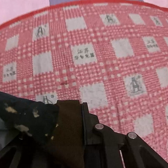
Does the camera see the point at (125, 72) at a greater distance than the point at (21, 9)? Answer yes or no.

no

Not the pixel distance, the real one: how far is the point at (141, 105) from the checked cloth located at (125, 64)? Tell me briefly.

Roughly 0.085m.

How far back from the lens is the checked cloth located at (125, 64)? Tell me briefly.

Its depth is about 0.199m.

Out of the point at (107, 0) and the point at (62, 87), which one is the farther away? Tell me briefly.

I think the point at (107, 0).

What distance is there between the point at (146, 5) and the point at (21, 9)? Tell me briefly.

It's about 0.417m.

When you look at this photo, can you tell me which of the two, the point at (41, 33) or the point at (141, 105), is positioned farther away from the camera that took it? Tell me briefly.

The point at (41, 33) is further away.

